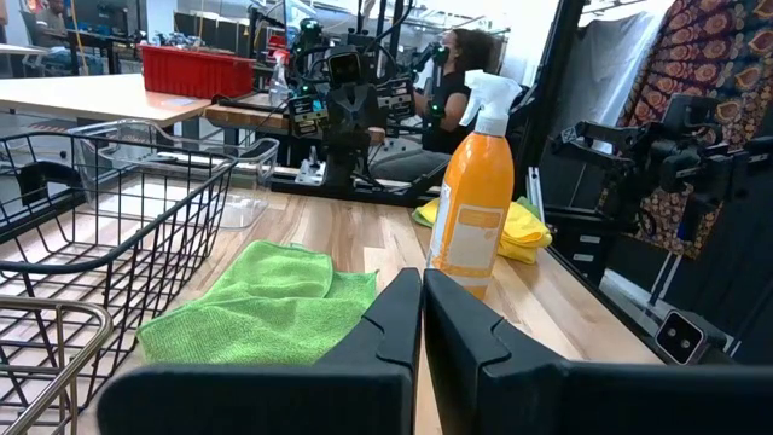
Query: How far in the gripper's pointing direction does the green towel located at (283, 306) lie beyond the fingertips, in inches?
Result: 8.7
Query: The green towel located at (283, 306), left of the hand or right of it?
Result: left
